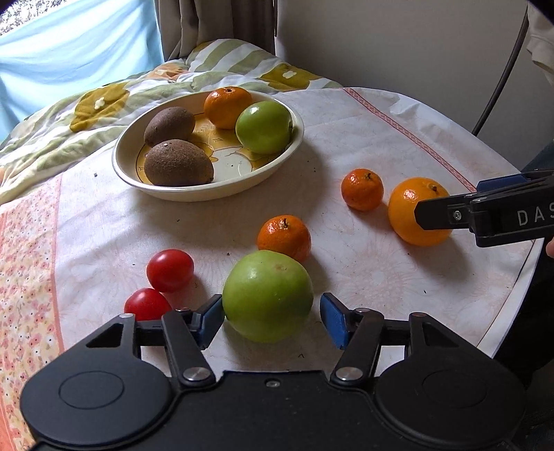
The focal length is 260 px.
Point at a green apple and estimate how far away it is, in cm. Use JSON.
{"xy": [268, 290], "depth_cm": 11.9}
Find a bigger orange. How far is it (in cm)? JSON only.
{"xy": [224, 105], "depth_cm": 24.5}
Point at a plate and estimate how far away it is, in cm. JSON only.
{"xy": [231, 165], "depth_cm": 23.8}
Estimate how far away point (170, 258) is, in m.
0.158
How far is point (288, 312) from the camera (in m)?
0.120
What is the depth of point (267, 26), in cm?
101.4
